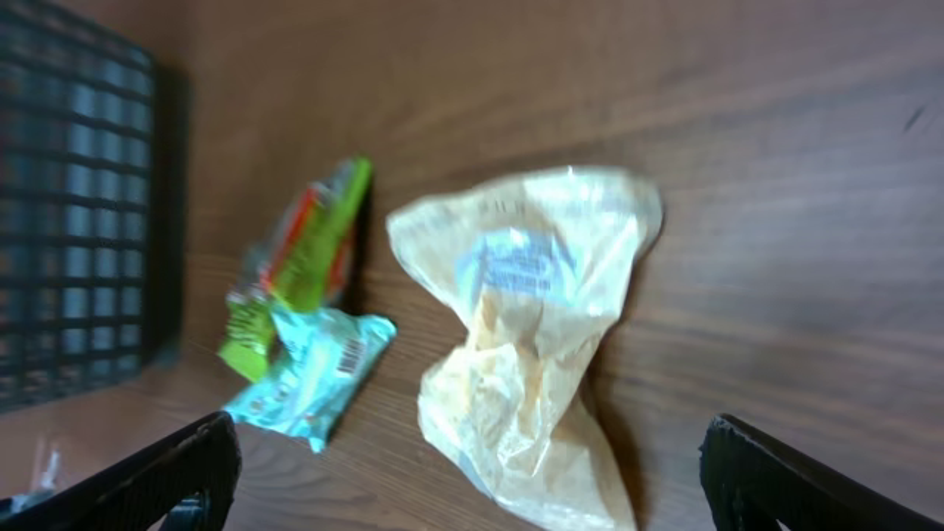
1. does the gripper need to shift right to line up with the teal packet
No
2. In the direction the gripper is pointing, how far off is the teal packet?
About 19 centimeters
